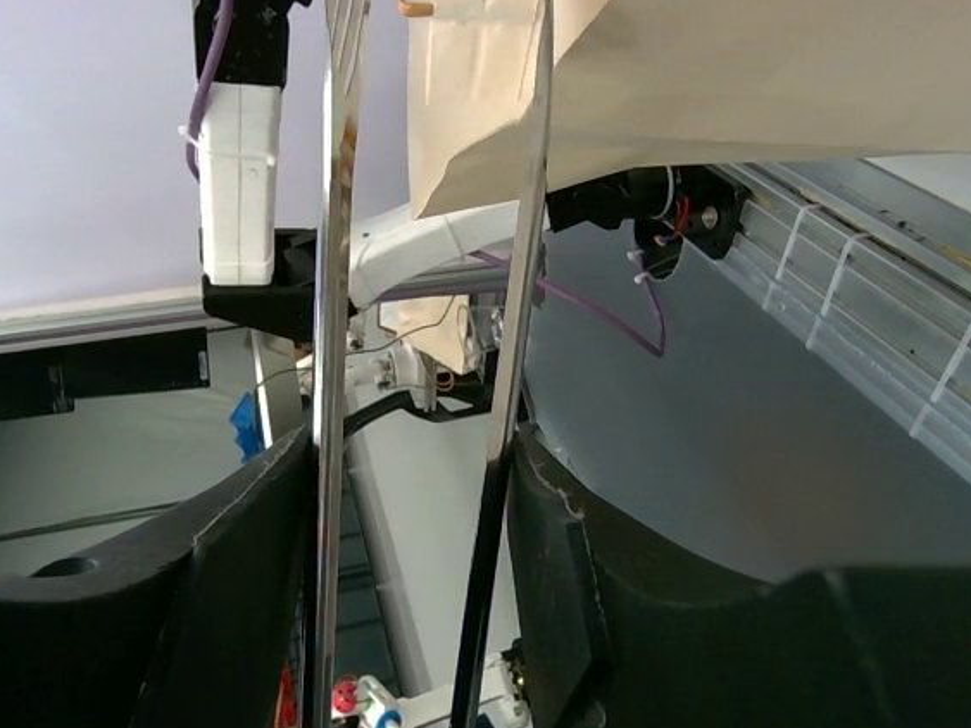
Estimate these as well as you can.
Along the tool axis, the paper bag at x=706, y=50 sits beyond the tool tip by 4.4 in.
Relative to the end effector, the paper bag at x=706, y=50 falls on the right.
